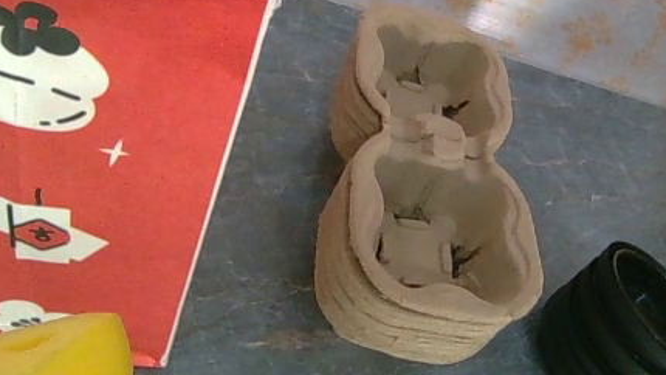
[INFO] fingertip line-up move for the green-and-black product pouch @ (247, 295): No green-and-black product pouch in this image.
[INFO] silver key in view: No.
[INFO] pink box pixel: Pink box not visible.
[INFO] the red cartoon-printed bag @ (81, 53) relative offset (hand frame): Left: 8.4 cm, up: 2.1 cm, forward: 7.0 cm.
